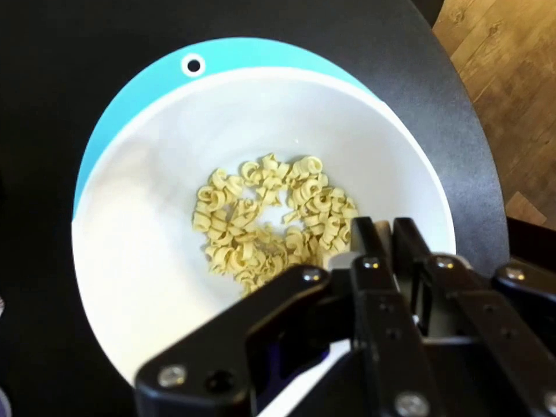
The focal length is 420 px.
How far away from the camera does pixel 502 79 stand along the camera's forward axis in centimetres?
124.6

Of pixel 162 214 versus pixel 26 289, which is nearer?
pixel 162 214

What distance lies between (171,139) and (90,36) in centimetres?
18.4

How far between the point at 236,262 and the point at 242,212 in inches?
2.03

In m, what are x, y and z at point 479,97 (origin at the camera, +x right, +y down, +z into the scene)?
(0.612, -0.339, 1.250)

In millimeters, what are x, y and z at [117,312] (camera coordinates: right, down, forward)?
(-121, 79, 332)

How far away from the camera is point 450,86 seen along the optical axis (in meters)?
0.471

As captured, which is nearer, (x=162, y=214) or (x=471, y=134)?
(x=162, y=214)

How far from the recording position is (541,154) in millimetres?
1293

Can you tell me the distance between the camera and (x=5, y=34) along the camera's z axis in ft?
1.388

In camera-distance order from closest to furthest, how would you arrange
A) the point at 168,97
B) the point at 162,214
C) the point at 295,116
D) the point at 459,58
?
the point at 168,97
the point at 295,116
the point at 162,214
the point at 459,58

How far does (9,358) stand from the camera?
475 mm

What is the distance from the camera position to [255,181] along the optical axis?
1.376 feet

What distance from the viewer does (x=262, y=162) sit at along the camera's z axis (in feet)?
1.370

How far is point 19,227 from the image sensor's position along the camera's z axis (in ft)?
1.485

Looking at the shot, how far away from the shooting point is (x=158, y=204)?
377 millimetres

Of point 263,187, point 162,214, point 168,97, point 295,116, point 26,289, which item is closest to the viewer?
point 168,97

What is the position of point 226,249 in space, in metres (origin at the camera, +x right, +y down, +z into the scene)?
(-0.052, 0.041, 0.432)

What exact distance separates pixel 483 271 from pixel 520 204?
963 millimetres

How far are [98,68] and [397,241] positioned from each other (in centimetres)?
38.7

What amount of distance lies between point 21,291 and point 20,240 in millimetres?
55

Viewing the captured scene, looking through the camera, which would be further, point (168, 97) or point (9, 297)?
point (9, 297)

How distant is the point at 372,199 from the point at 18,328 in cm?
39.3
